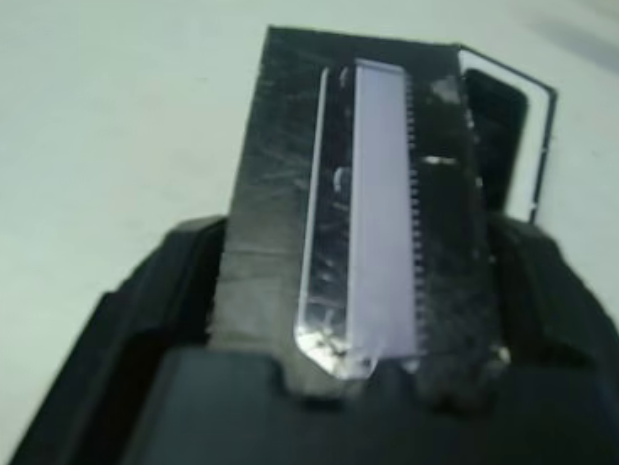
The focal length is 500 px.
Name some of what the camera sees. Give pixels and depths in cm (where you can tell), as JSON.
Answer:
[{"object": "lid", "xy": [365, 199]}, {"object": "box", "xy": [510, 115], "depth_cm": 20.4}]

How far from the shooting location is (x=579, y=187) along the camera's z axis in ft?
0.793

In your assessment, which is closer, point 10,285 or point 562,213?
point 10,285

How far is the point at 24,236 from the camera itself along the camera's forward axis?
6.13 inches

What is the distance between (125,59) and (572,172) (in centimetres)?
21.4

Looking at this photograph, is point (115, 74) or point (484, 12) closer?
point (115, 74)

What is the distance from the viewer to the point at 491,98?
0.684 feet

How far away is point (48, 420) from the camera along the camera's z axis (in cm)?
6.6

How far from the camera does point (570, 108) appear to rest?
11.13 inches

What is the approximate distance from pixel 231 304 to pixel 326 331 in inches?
0.63

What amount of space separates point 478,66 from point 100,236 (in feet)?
0.557

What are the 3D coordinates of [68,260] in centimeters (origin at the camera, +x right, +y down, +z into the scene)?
(-7.1, 0.9, 15.5)

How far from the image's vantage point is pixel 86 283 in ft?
0.497

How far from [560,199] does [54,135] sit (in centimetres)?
21.4

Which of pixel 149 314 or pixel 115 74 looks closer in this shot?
pixel 149 314

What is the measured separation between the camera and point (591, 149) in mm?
265

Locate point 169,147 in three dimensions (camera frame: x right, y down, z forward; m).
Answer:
(-0.051, -0.031, 0.190)

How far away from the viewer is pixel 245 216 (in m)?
0.091
